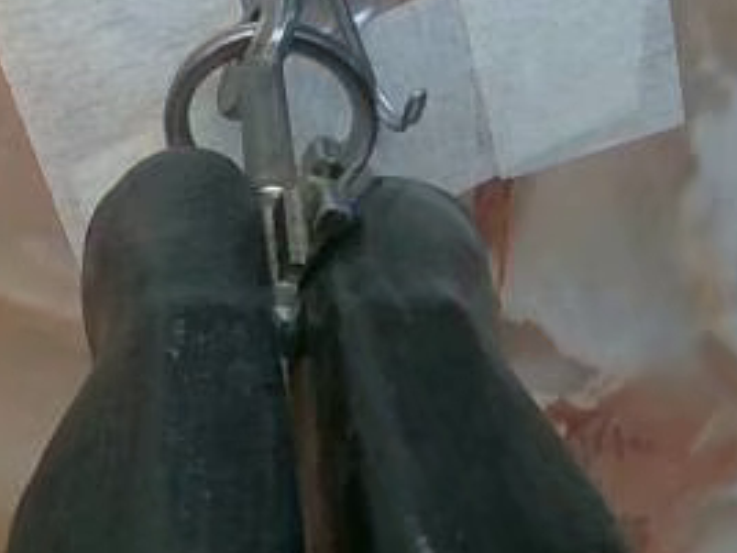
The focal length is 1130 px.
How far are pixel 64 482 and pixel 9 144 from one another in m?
0.082

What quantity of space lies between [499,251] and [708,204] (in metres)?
0.037

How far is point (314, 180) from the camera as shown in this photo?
0.376 ft

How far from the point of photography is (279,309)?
8.7cm

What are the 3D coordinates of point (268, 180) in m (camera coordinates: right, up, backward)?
(-0.011, 0.011, -0.122)

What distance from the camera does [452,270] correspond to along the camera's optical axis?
90 millimetres

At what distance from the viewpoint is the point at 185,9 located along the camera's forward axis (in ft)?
0.448

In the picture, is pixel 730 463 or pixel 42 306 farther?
pixel 730 463

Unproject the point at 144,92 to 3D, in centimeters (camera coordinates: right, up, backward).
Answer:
(-2.8, 2.4, -14.0)

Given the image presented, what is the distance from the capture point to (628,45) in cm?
16.5

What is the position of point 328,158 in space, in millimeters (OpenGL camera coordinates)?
(-4, 14, -128)

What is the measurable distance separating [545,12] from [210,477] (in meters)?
0.112

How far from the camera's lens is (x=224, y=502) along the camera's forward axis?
6.0 centimetres

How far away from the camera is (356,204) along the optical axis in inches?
4.02

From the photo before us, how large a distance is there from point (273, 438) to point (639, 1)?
116 millimetres

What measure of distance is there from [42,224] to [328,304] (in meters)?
0.074

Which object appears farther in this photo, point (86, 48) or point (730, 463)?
point (730, 463)

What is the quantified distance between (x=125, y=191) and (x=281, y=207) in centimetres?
1.6

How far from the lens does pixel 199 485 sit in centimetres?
6.1

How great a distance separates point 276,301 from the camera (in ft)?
0.284
